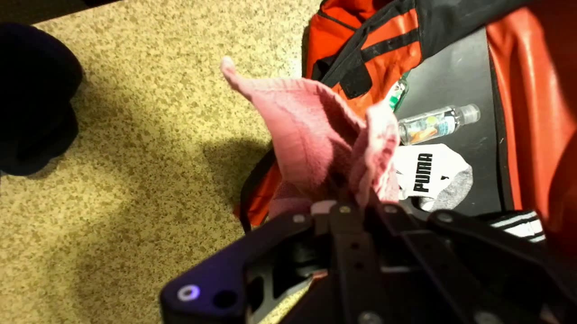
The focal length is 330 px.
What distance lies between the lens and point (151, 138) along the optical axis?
43.2 cm

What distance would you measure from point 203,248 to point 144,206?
97mm

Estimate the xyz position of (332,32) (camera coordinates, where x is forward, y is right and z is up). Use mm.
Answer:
(384, 49, 152)

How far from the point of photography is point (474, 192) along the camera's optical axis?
0.46 m

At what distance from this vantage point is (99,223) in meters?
0.44

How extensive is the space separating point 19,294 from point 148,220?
0.20m

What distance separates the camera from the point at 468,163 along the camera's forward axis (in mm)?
453

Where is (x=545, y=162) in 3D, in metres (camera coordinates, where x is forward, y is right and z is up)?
(0.424, 0.327, 0.000)

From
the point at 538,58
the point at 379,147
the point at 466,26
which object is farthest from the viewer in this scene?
the point at 538,58

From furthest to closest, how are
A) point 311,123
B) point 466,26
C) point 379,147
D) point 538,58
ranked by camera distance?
1. point 538,58
2. point 466,26
3. point 311,123
4. point 379,147

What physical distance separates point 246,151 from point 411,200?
0.23 metres

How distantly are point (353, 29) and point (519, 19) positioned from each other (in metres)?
0.21

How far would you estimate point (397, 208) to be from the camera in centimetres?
12.8

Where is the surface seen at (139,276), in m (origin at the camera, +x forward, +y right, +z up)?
(0.448, -0.204, -0.154)

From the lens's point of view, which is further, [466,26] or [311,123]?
[466,26]

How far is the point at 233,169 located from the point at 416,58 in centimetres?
25.8

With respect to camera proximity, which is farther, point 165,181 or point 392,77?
point 165,181

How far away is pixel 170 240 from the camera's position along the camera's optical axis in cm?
44.6

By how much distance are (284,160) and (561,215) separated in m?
0.43

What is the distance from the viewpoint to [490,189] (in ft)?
1.51

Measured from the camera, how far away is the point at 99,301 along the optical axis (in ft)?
1.47

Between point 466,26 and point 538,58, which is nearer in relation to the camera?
point 466,26

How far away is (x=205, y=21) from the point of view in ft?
1.38
